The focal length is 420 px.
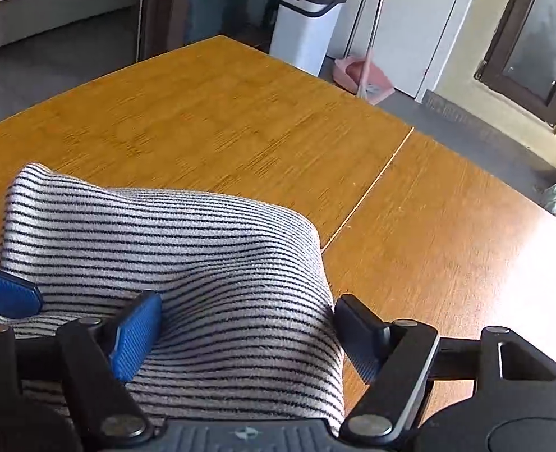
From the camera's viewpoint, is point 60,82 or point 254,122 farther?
point 60,82

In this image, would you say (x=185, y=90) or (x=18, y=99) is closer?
(x=185, y=90)

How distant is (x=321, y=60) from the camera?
1.64 m

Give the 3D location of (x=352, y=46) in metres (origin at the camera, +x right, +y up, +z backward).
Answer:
(0.352, 0.810, -1.762)

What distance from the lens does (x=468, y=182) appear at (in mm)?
393

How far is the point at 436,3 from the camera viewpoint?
1.53m

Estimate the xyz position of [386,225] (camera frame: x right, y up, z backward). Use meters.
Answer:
(0.084, 0.000, -0.316)

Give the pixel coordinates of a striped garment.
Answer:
(185, 274)

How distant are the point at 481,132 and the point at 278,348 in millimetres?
1966

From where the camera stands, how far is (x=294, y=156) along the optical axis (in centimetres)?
34.4

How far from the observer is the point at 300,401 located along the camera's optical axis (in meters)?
0.10

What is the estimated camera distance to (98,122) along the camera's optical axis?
31.0cm

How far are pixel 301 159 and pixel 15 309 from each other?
0.25m

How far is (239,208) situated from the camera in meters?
0.19

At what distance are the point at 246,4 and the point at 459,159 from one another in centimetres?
158.0

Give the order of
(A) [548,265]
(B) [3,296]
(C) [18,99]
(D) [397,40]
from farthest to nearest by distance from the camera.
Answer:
(D) [397,40] → (C) [18,99] → (A) [548,265] → (B) [3,296]

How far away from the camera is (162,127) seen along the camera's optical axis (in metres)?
0.33

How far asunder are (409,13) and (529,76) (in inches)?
24.35

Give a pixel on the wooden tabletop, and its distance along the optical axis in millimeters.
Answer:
(241, 117), 365 millimeters
